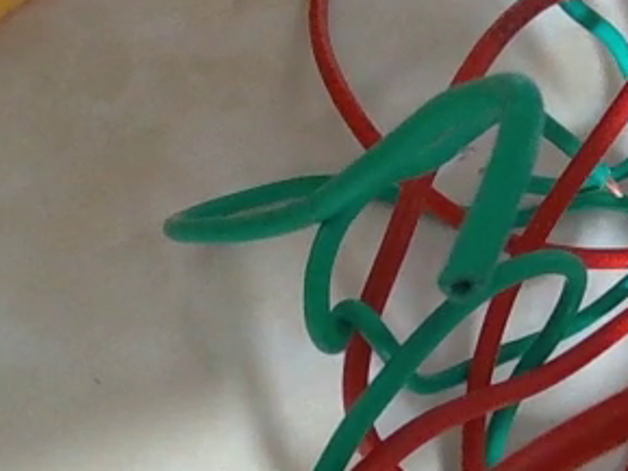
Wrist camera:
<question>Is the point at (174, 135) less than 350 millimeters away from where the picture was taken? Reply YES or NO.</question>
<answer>YES.</answer>
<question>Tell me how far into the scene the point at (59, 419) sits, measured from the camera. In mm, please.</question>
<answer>120 millimeters.</answer>
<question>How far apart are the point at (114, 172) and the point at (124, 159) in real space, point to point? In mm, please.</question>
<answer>3 millimeters.</answer>
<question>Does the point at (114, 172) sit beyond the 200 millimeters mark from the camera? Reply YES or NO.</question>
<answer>NO.</answer>
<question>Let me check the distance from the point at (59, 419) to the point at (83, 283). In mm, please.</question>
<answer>21 millimeters.</answer>
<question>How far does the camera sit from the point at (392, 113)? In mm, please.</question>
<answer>148 millimeters.</answer>
